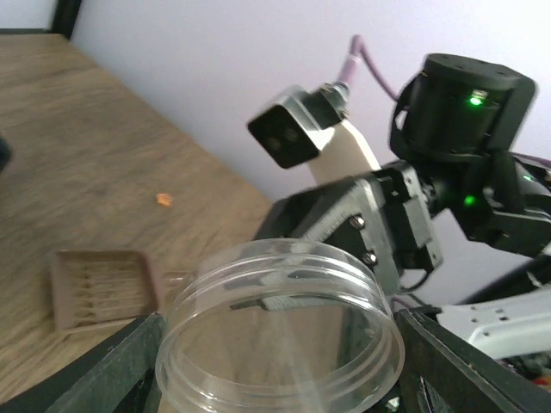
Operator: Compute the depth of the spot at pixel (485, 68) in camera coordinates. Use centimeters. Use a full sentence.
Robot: The spot at pixel (485, 68) appears at a camera distance of 21.6 cm.
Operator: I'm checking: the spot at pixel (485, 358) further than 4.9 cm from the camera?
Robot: Yes
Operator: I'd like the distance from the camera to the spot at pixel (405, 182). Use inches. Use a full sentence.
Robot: In camera coordinates, the spot at pixel (405, 182) has a depth of 7.1 in.
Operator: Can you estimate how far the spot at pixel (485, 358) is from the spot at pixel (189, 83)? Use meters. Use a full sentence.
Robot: The segment joining the spot at pixel (189, 83) and the spot at pixel (485, 358) has a length of 0.684 m.
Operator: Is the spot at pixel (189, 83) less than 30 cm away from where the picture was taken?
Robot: No
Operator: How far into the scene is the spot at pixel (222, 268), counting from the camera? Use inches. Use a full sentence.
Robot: Looking through the camera, the spot at pixel (222, 268) is about 3.2 in away.
